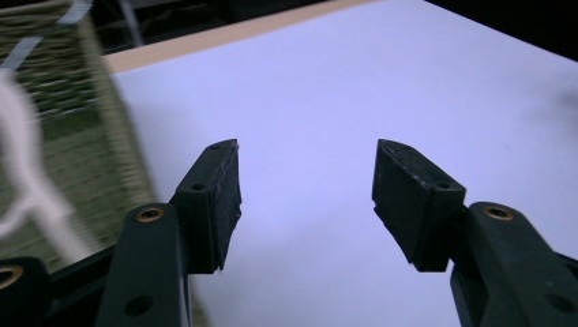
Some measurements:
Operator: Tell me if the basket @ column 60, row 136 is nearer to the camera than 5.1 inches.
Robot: nope
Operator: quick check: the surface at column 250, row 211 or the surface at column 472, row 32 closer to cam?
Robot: The surface at column 250, row 211 is the nearer one.
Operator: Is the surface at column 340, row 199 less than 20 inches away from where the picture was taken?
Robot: yep
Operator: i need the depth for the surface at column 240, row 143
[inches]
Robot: Its depth is about 12.6 inches.
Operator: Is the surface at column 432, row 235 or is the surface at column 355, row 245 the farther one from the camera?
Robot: Looks like the surface at column 355, row 245.
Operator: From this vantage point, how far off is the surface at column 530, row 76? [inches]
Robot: Maybe 17.4 inches.
